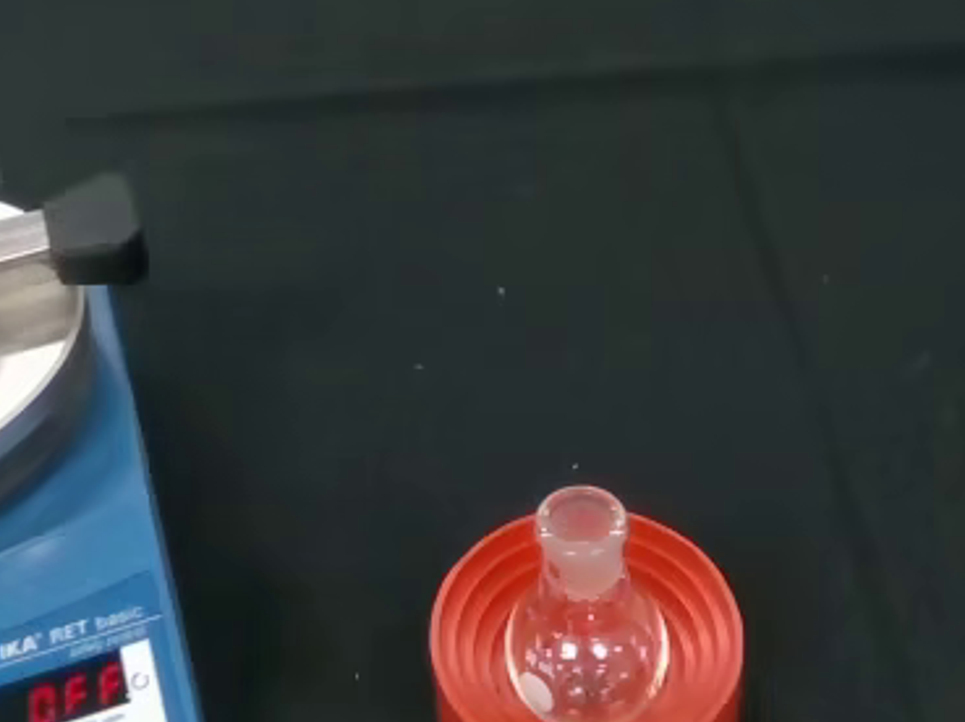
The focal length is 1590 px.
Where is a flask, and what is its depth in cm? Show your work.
Pixel: (584, 629)
Opposite edges: (516, 608), (660, 608)
Size in the image = 660 - 516 = 144 px
Real size: about 4.3 cm
Distance from the camera = focal length * real size / size in the image = 1590 * 4.3 / 144 = 47.5 cm
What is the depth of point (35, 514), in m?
0.512
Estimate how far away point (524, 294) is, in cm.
66.5
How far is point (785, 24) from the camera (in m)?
0.810
